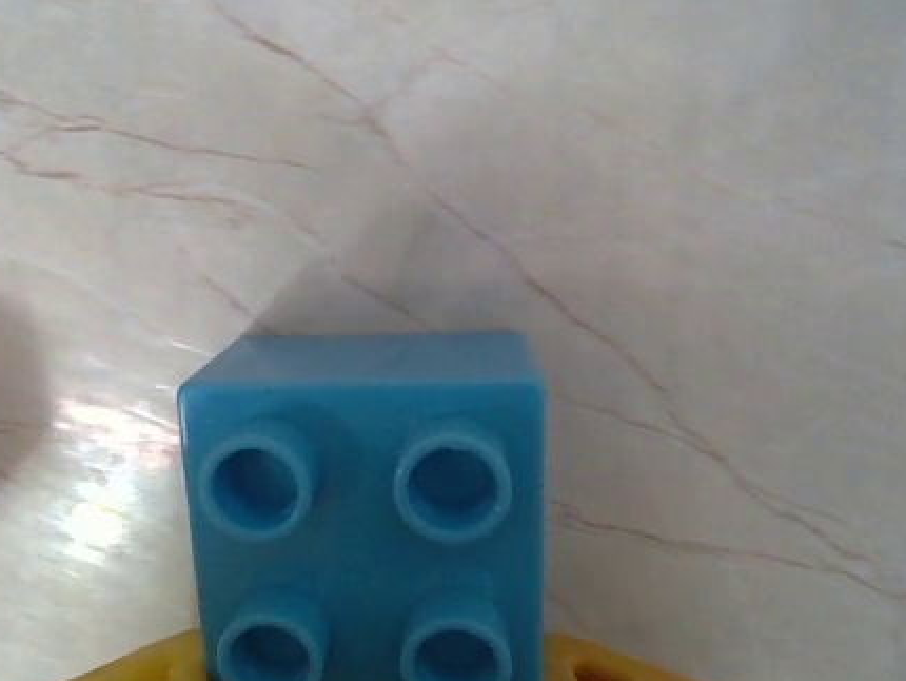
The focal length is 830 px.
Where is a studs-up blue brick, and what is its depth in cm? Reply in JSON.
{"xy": [363, 473], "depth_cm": 7.0}
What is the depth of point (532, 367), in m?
0.07
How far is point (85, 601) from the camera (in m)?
0.10
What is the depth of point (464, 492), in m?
0.07
